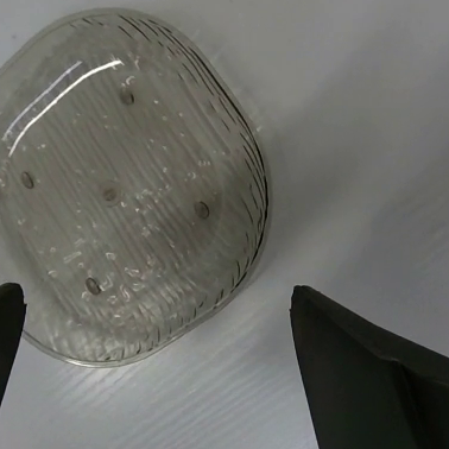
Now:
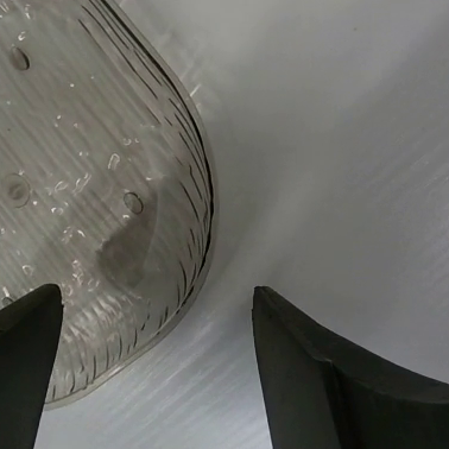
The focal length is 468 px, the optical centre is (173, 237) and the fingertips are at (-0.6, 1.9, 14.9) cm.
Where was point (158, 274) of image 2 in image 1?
[216, 266]
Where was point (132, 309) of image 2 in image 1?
[191, 292]
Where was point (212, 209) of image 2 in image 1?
[265, 215]
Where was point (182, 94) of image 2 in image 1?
[251, 129]
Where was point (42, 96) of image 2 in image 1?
[140, 125]
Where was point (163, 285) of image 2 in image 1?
[219, 274]
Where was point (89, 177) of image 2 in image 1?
[169, 188]
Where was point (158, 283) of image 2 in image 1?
[215, 272]
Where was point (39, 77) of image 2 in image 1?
[140, 111]
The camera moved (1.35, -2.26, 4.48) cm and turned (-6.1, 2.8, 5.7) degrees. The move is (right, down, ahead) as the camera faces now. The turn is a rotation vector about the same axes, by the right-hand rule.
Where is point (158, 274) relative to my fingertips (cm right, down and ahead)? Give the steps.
In image 1: (216, 266)
Lens distortion: small
Corrected for the turn = (216, 266) rotated by (6.1, -2.8, -5.7) degrees = (193, 213)
Shift in y = 213 − 274 = -61 px
Pixels from centre = 213 − 237 = -24 px
Depth = (focal length × move down − pixels from centre × move ahead) ÷ shift = (468 × (-2.26) − (-24) × 4.48) ÷ (-61) = (-1057.68 − (-107.52)) ÷ (-61) = -950.16 ÷ (-61) = 15.6 cm
Right of the camera = (x − centre x) × depth ÷ focal length = (158 − 173) × 15.6 ÷ 468 = -0.5 cm
Down from the camera = (y − centre y) × depth ÷ focal length = (274 − 237) × 15.6 ÷ 468 = 1.2 cm
Offset = (right, down, depth) − fingertips = (-0.5, 1.2, 15.6) − (-0.6, 1.9, 14.9) = (0.1, -0.7, 0.7) cm
Is that point where the fingertips would close? maybe
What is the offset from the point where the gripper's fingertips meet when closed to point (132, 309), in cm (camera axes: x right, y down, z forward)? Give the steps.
In image 1: (191, 292)
Lens distortion: small
Corrected for the turn = (191, 292) rotated by (6.1, -2.8, -5.7) degrees = (171, 241)
Shift in y = 241 − 309 = -68 px
Pixels from centre = 241 − 237 = 4 px
Depth = (focal length × move down − pixels from centre × move ahead) ÷ shift = (468 × (-2.26) − 4 × 4.48) ÷ (-68) = (-1057.68 − 17.92) ÷ (-68) = -1075.6 ÷ (-68) = 15.8 cm
Right of the camera = (x − centre x) × depth ÷ focal length = (132 − 173) × 15.8 ÷ 468 = -1.4 cm
Down from the camera = (y − centre y) × depth ÷ focal length = (309 − 237) × 15.8 ÷ 468 = 2.4 cm
Offset = (right, down, depth) − fingertips = (-1.4, 2.4, 15.8) − (-0.6, 1.9, 14.9) = (-0.8, 0.5, 0.9) cm
Is that point where the fingertips would close? maybe
